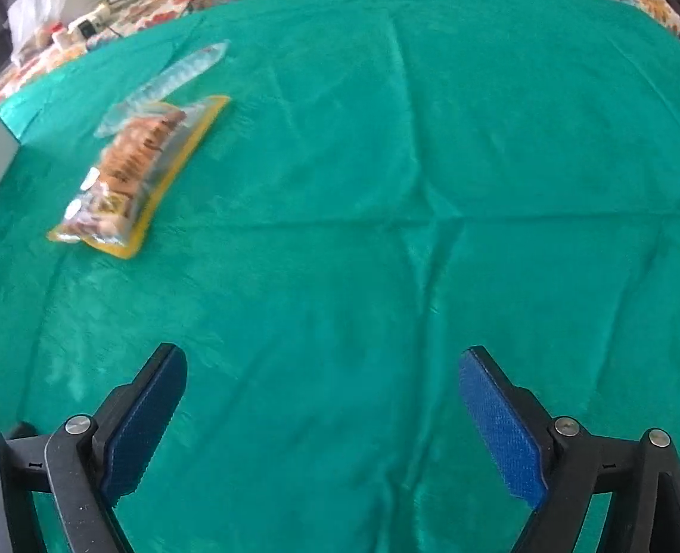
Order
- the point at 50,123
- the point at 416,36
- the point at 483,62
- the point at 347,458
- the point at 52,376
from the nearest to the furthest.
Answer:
1. the point at 347,458
2. the point at 52,376
3. the point at 483,62
4. the point at 416,36
5. the point at 50,123

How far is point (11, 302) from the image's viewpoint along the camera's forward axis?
0.20 meters

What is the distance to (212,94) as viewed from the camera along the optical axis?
10.38 inches

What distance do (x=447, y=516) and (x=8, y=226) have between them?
39.8 cm

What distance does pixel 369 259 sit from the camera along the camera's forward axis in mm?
175

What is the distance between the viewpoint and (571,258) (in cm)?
15.9

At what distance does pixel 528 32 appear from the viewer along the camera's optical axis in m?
0.26

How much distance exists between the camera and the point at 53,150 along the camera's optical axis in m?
0.28

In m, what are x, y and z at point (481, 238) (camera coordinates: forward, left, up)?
(0.172, -0.070, 0.018)

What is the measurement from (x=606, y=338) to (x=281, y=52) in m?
0.32

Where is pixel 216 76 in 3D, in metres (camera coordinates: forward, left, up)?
(0.279, 0.109, 0.177)

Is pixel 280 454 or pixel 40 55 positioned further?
pixel 40 55

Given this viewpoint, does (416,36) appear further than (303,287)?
Yes

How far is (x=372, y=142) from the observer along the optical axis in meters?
0.21

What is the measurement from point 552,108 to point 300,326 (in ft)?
0.73

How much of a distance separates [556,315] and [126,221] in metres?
0.23

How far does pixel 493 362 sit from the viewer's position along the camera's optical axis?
99mm

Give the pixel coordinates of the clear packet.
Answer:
(164, 88)
